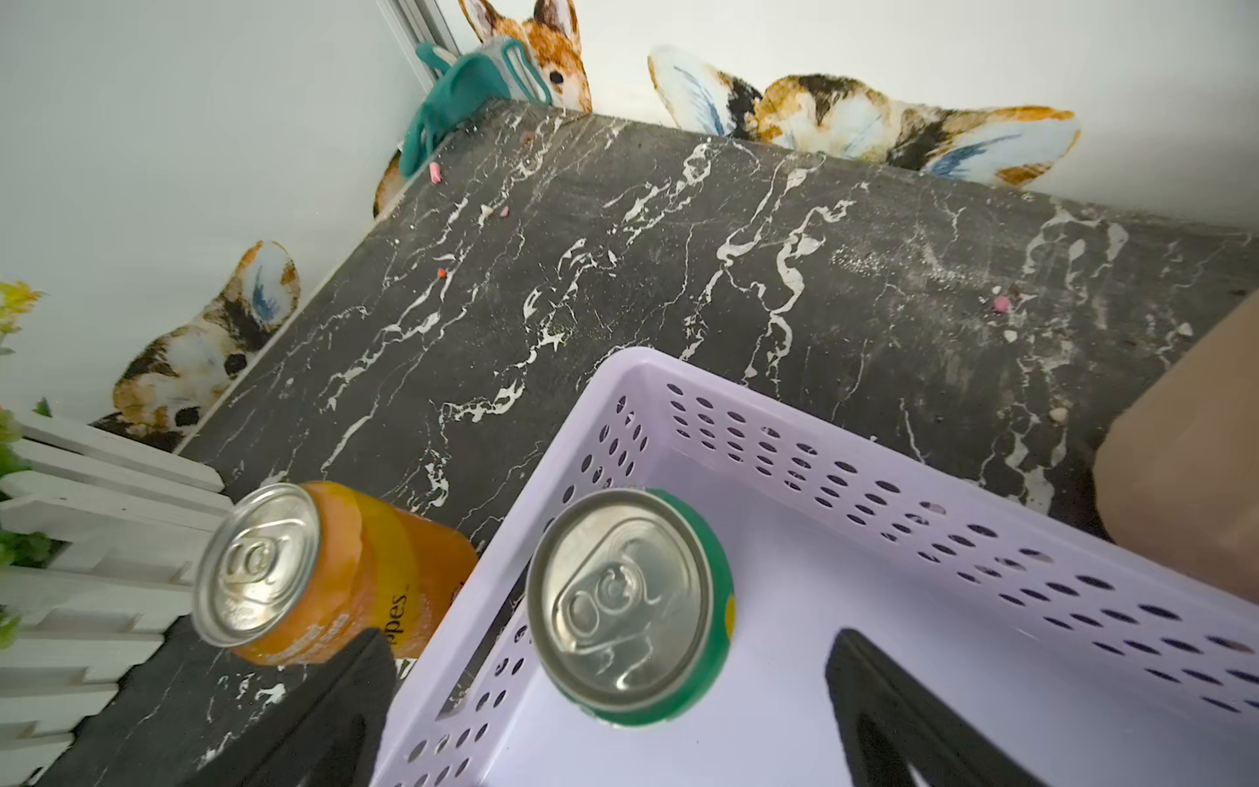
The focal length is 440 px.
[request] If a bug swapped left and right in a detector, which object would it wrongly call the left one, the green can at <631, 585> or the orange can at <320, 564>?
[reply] the green can
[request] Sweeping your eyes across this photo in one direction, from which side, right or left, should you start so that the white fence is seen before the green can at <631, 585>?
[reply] left
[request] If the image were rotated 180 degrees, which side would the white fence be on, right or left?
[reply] right
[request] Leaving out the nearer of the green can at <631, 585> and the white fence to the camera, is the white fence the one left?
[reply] yes
